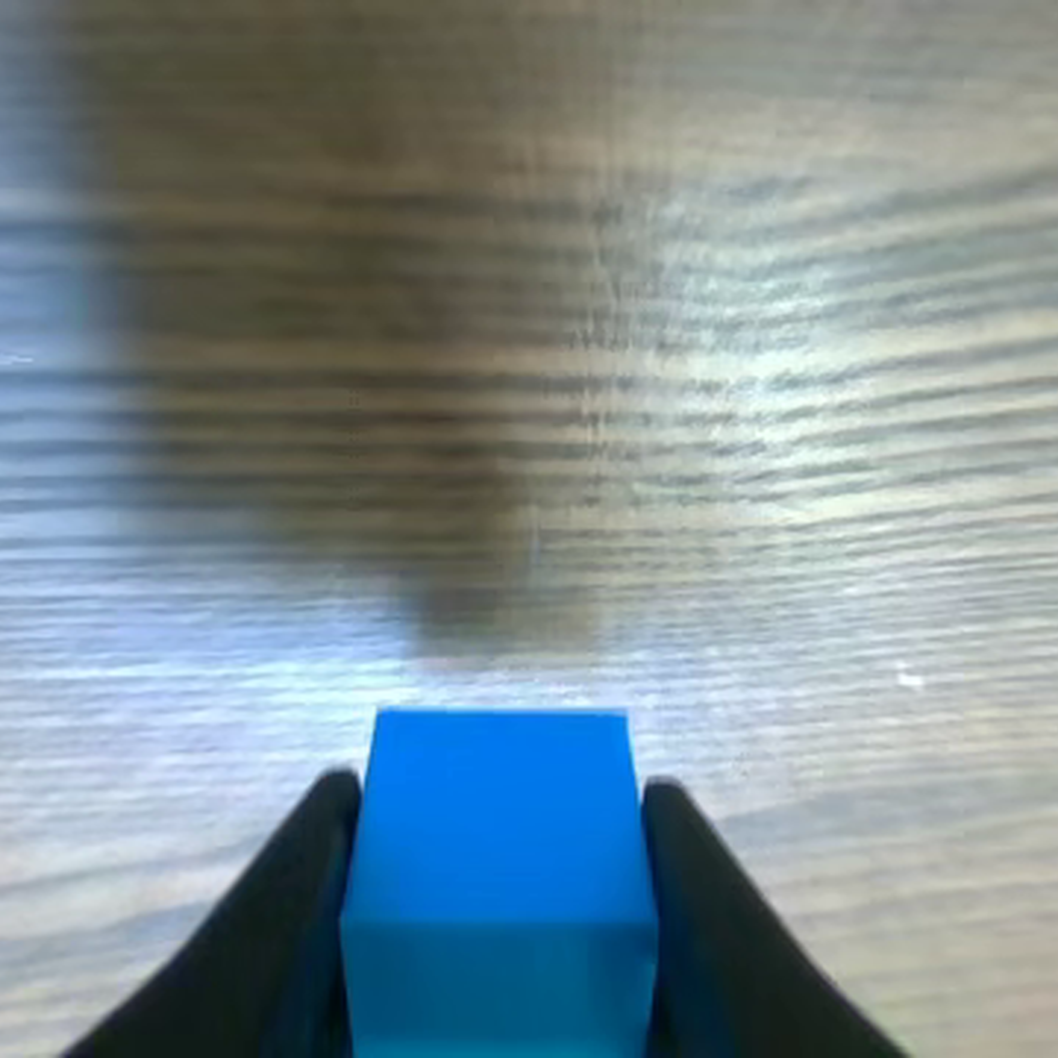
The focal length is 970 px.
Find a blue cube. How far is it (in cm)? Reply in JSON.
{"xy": [498, 900], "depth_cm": 7.4}
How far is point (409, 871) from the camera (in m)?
0.079
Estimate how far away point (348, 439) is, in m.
0.117
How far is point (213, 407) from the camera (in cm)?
11.4
